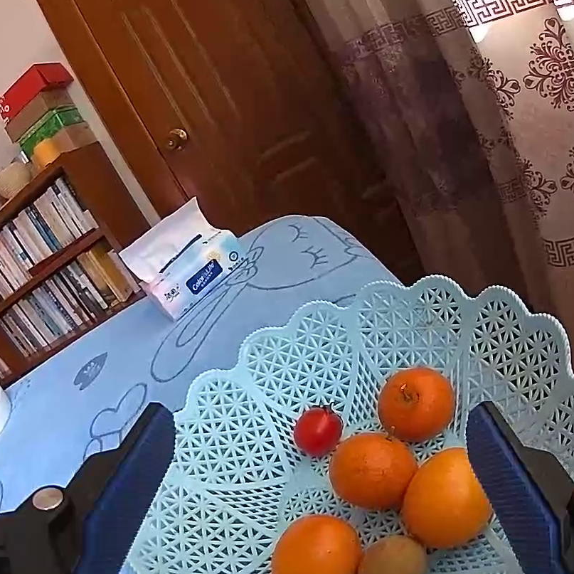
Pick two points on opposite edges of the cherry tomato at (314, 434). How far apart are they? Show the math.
Physical size ~ 2.9 cm
Edges: (300, 451), (334, 412)
Size in pixels = sqrt((334 - 300)**2 + (451 - 412)**2) = 52 px
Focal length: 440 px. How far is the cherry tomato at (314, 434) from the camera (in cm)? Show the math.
Distance = focal length * physical size / size in pixels = 440 * 2.9 / 52 = 24.5 cm
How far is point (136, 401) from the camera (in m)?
0.387
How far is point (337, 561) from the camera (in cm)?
14.6
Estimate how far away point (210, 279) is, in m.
0.524
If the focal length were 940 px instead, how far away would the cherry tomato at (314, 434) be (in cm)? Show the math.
Distance = focal length * physical size / size in pixels = 940 * 2.9 / 52 = 52.4 cm
